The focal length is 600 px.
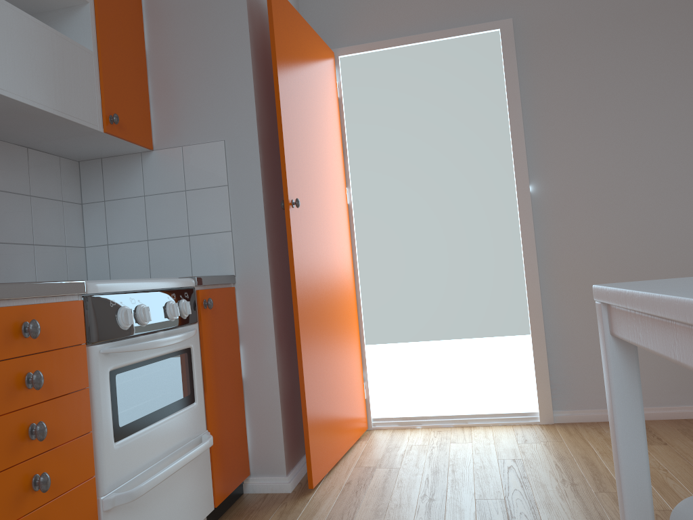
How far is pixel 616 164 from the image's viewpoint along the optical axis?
2966 millimetres

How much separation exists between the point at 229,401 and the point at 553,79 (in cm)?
223

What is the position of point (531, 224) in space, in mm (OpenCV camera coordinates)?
(1022, -145, 3017)

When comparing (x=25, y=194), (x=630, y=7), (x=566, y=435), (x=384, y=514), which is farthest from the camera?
(x=630, y=7)

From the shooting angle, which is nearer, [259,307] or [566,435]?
[259,307]

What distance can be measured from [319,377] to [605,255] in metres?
1.57

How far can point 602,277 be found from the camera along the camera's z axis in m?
2.97

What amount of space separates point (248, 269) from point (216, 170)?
1.39 ft

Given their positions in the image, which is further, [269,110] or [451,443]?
[451,443]

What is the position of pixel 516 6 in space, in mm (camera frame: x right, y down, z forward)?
(969, -1271, 3088)

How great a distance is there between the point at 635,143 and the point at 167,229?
2.27 meters

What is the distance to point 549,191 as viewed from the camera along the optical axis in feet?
9.95

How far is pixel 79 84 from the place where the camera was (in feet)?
6.75

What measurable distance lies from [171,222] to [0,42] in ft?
3.11

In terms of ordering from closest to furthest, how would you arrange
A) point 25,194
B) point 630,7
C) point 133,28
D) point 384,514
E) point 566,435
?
point 384,514, point 25,194, point 133,28, point 566,435, point 630,7

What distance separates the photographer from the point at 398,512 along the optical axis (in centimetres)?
204

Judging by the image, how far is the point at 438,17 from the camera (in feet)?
10.4

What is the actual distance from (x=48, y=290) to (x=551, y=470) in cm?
194

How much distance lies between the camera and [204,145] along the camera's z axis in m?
2.45

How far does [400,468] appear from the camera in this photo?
2.50 metres

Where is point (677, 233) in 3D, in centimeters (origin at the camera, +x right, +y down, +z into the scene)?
(169, -10, 290)

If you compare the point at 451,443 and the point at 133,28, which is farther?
the point at 451,443

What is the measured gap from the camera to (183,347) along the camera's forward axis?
1921mm
